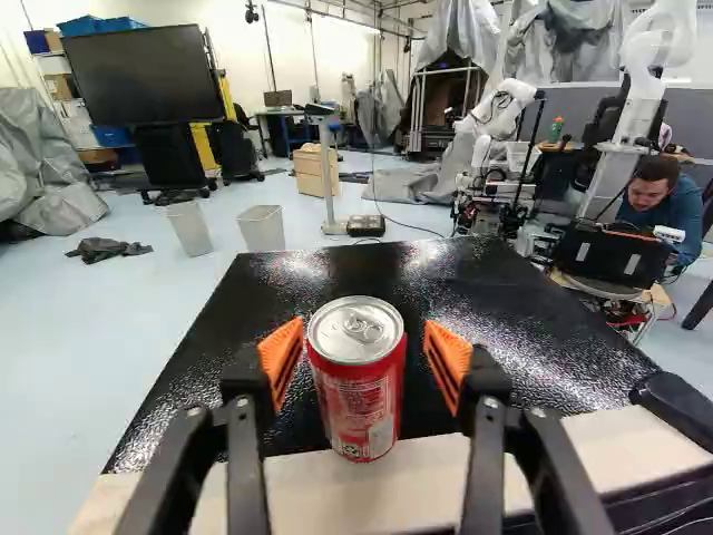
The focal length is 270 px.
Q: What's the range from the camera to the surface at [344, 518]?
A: around 16.1 cm
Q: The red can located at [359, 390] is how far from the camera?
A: around 14.3 cm
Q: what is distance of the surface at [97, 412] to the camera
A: around 103.4 cm
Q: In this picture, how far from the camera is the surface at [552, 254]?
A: around 114.6 cm
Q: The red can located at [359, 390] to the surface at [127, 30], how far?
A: around 422.3 cm
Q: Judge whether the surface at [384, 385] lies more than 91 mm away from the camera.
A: yes
